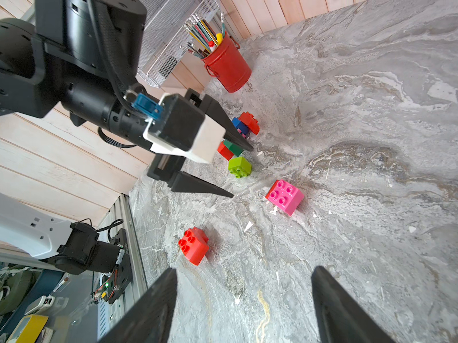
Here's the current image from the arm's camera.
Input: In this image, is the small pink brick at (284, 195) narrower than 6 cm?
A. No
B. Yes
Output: B. Yes
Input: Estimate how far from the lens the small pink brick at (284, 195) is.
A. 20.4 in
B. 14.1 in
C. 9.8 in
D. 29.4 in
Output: C. 9.8 in
